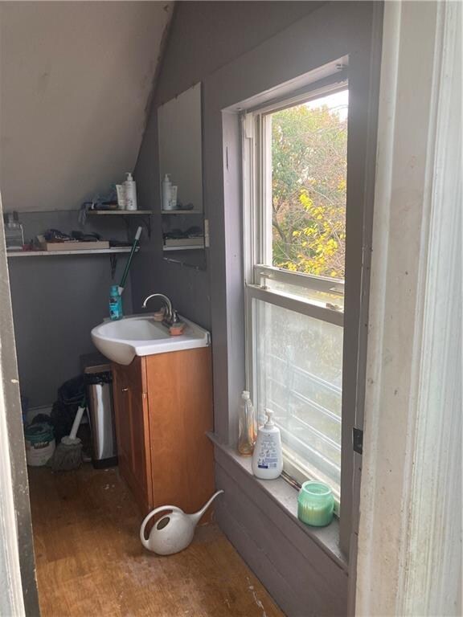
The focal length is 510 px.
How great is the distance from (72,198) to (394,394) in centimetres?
261

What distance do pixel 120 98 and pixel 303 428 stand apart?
180 cm

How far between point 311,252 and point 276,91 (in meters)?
0.51

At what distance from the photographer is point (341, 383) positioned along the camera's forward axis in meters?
1.56

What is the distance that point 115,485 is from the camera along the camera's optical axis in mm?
2627

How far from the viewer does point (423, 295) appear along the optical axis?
782mm

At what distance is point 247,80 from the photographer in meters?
1.65

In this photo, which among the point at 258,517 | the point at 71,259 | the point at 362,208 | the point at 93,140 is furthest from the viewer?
the point at 71,259

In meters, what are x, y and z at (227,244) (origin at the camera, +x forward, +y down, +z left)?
(1.94, -0.24, 0.01)

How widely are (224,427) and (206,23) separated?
159 cm

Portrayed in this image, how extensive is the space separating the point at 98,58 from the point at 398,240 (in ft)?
6.48

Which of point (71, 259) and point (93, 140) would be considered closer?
point (93, 140)

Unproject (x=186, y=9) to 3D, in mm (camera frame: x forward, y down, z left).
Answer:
(2068, -1220, 182)

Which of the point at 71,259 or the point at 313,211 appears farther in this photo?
the point at 71,259

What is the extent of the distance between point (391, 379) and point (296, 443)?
1062mm

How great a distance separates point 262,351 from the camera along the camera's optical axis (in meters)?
1.98

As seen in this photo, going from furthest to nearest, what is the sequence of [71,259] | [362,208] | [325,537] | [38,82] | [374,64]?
[71,259] → [38,82] → [325,537] → [362,208] → [374,64]

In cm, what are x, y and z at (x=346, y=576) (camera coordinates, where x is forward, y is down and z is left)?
(142, 75, -32)

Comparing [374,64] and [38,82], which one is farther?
[38,82]

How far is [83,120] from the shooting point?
254 centimetres

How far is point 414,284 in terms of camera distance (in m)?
0.79

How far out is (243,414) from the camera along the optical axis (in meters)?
2.04

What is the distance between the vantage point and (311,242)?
1612 millimetres
